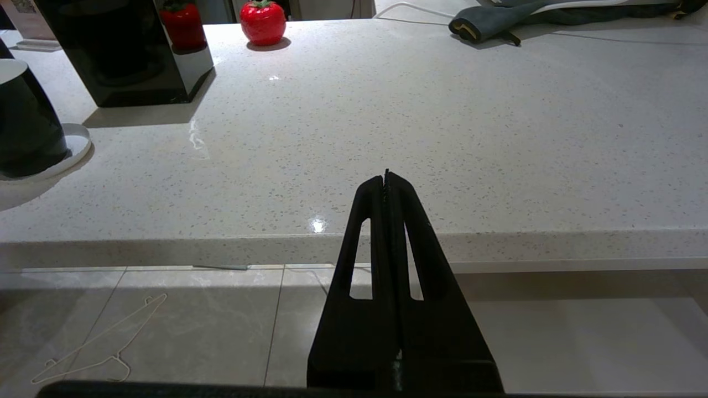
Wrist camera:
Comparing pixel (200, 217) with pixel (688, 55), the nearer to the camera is pixel (200, 217).
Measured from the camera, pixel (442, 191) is 31.6 cm away.
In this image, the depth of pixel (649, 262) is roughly 29.7 cm.
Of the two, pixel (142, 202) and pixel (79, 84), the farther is pixel (79, 84).
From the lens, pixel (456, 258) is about 30.2 cm away.
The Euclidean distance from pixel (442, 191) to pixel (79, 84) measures 54.9 cm.
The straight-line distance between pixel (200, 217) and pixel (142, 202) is 6.5 cm.
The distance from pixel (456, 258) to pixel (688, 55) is 46.7 cm.
